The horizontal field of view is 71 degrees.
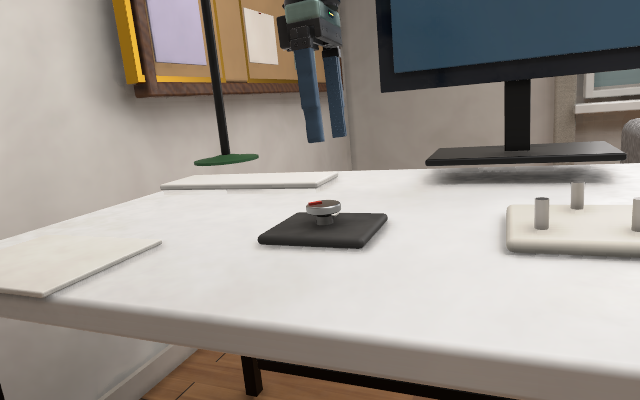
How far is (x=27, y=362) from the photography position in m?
1.243

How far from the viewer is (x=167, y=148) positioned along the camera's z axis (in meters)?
1.754

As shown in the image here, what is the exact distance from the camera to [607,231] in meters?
0.513

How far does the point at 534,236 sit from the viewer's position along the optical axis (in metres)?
0.519

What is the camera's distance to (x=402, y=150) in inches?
142.62

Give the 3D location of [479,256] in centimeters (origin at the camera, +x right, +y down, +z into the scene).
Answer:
(18.6, 6.6, 52.2)

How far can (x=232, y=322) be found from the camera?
1.385 feet

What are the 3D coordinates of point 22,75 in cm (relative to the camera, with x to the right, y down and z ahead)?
(-81.9, -34.3, 123.0)

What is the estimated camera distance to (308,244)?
0.607 m

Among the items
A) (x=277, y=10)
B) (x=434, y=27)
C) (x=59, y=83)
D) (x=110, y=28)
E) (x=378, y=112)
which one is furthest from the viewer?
(x=378, y=112)

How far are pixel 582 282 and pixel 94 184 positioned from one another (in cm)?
141.7

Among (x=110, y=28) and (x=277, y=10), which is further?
(x=277, y=10)

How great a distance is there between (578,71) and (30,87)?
1.367 m

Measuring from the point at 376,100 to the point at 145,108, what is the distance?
2.296 meters

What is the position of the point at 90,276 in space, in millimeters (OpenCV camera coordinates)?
(-294, 98, 573)

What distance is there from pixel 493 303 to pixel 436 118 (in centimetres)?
323.1

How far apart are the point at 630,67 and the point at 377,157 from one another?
9.480ft

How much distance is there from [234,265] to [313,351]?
20.9 centimetres

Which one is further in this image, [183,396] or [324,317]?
[183,396]

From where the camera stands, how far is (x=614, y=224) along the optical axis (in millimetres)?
535

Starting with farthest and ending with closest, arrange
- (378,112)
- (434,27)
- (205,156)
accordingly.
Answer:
1. (378,112)
2. (205,156)
3. (434,27)

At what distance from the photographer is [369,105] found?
3.640 m
